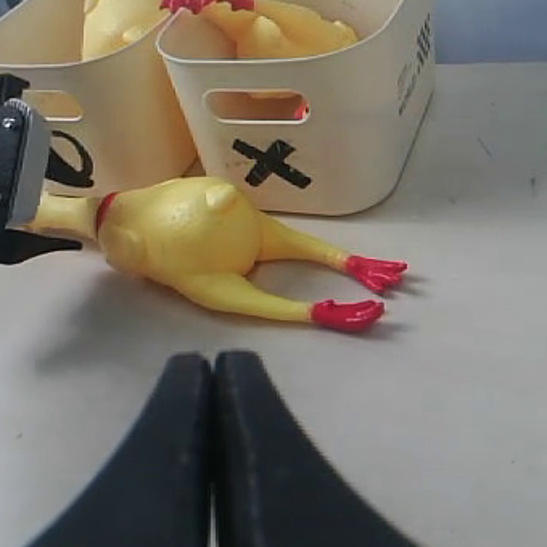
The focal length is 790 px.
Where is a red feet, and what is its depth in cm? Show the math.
Location: (353, 319)
Endpoints: (313, 317), (382, 315)
Span in pixels = √((382 - 313)² + (317 - 315)²) = 69 px
Actual span ≈ 4.4 cm
Distance from the camera = focal length · actual span / span in pixels = 790 · 4.4 / 69 = 50.4 cm
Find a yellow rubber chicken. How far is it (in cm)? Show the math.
Location: (192, 235)
Endpoints: (193, 302), (240, 192)
Span in pixels = √((240 - 193)² + (302 - 192)²) = 120 px
Actual span ≈ 8.3 cm
Distance from the camera = focal length · actual span / span in pixels = 790 · 8.3 / 120 = 54.6 cm
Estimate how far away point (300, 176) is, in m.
0.584
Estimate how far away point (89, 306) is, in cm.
59.3
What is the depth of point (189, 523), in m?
0.073
